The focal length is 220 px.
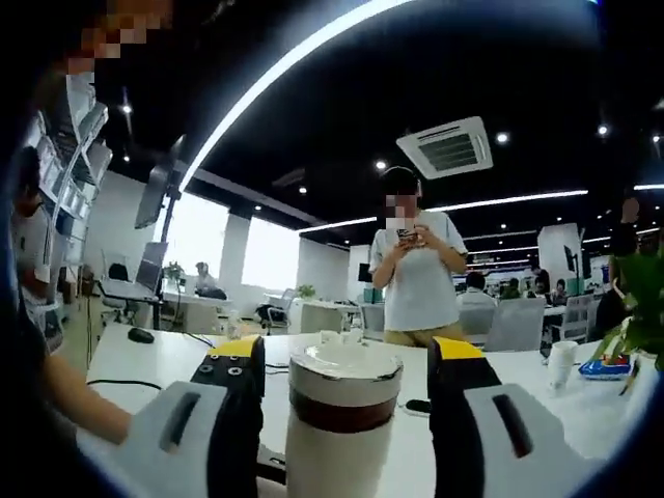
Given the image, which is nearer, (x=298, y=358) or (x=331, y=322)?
(x=298, y=358)

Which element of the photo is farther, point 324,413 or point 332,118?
point 332,118

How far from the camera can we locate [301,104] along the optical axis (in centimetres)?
213.4

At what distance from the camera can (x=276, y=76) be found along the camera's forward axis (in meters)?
1.524

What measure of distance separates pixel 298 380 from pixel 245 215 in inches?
197.24

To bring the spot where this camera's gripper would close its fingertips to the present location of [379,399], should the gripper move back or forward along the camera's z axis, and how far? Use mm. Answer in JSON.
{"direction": "back", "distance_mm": 49}

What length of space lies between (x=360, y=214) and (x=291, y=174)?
1834 millimetres

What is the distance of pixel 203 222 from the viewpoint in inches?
147.39

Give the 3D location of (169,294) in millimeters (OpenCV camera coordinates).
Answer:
(-1539, 461, 1457)

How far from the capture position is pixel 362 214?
4745 millimetres

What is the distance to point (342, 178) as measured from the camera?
3.562m

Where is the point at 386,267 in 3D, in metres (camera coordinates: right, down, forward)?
(0.231, 0.129, 1.125)

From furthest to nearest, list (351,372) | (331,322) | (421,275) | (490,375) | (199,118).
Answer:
(331,322), (199,118), (421,275), (351,372), (490,375)

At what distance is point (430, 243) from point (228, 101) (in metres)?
2.609

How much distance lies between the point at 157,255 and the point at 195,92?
2.291 meters

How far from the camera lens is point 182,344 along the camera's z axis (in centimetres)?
52.1

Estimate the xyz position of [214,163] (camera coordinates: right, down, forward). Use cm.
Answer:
(-226.3, -139.8, 320.3)

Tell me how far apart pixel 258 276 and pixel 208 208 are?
1843mm

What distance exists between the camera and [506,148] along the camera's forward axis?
6.841 feet

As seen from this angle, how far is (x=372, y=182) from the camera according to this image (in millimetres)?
3541

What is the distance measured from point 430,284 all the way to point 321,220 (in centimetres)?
434.6

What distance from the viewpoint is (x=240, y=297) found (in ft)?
13.067

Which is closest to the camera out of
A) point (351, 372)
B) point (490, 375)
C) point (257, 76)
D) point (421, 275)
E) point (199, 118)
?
point (490, 375)

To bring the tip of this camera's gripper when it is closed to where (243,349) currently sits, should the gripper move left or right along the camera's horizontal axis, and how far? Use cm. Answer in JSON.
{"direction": "left", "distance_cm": 5.8}

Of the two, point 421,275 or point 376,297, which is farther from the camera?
point 376,297

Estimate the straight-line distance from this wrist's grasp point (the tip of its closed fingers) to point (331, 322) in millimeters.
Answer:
3633

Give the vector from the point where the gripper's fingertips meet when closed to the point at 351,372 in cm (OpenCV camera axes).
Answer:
(-0.7, 0.1, -4.5)
